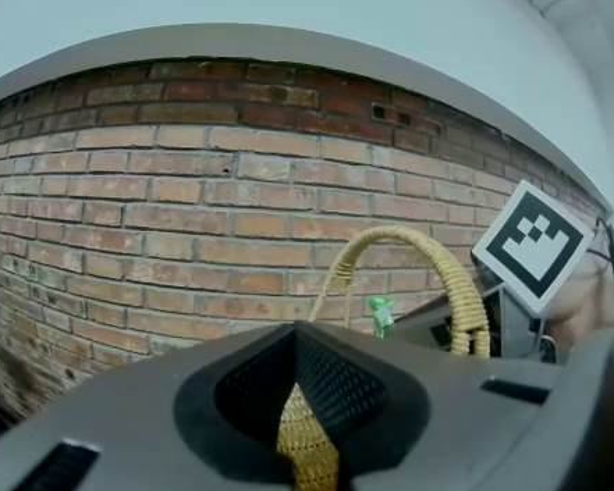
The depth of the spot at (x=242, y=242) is 0.410 m.
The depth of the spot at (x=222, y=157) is 0.383 m.
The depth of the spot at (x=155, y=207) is 0.365 m.
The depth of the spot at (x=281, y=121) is 0.399 m.
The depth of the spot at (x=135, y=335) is 0.380 m.
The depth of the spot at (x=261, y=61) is 0.368 m.
